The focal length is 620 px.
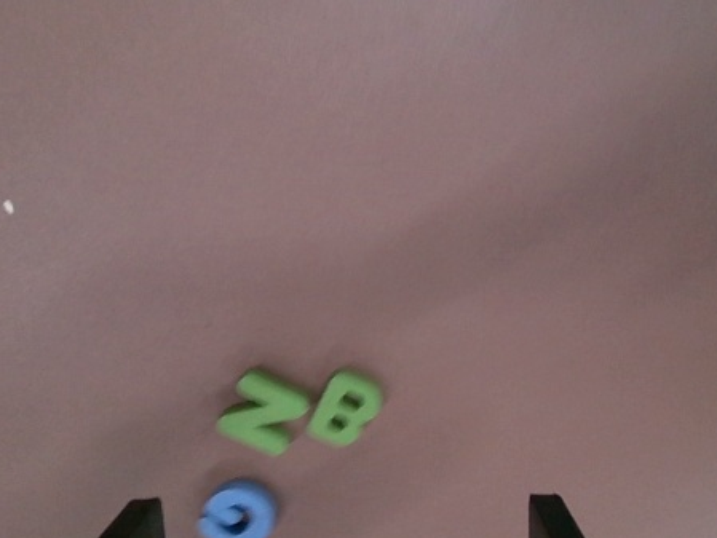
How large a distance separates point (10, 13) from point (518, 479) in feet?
0.941

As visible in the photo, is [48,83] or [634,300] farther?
[634,300]

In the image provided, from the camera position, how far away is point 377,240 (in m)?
0.259

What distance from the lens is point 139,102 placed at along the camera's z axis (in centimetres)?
24.2

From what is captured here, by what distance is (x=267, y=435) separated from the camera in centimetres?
26.6

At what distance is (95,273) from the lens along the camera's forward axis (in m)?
0.256

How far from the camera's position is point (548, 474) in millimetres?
289

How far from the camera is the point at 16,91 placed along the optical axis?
239 millimetres

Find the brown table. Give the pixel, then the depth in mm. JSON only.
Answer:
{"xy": [543, 136], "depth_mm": 253}

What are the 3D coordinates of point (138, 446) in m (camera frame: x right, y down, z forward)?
(-0.097, 0.078, 0.274)

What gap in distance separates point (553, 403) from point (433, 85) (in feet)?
0.498

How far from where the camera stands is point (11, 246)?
25.2cm

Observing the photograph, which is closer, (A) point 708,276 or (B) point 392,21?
(B) point 392,21

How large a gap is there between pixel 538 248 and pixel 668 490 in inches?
5.66

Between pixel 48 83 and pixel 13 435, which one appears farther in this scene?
pixel 13 435

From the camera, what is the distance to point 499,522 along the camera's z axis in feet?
0.960

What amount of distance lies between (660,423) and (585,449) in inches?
1.50

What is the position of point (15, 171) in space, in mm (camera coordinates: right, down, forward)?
(-133, -38, 246)
